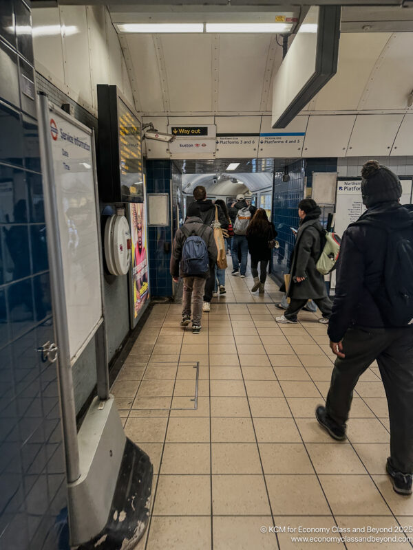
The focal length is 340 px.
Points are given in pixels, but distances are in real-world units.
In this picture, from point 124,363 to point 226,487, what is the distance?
6.03 feet

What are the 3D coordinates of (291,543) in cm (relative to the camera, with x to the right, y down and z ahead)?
(42, 131, 165)

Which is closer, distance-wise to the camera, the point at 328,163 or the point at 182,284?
the point at 328,163

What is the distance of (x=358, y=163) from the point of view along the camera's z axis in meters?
5.38

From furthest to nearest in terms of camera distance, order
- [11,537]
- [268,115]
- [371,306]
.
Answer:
[268,115]
[371,306]
[11,537]

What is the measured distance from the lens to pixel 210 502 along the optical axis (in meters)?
1.87

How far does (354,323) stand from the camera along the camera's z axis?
2043 mm

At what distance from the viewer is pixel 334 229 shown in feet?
17.8

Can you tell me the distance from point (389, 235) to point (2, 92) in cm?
188

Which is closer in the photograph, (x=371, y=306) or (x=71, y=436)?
(x=71, y=436)

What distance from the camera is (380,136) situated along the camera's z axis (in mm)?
4910

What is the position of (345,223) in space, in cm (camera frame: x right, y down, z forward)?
(222, -83, 541)

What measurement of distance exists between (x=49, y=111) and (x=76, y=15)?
192 centimetres

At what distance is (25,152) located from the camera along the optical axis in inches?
45.1

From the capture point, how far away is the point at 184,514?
1.80 m

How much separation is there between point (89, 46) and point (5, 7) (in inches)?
83.0

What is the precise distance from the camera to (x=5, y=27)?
1052 mm

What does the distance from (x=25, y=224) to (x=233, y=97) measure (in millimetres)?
4325

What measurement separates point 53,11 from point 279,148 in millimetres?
3555

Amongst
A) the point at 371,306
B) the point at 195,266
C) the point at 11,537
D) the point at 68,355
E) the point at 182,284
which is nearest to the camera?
the point at 11,537

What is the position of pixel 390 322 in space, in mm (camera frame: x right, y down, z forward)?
(1034, 269, 1898)

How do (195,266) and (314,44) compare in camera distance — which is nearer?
(314,44)

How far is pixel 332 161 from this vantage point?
5.29 meters
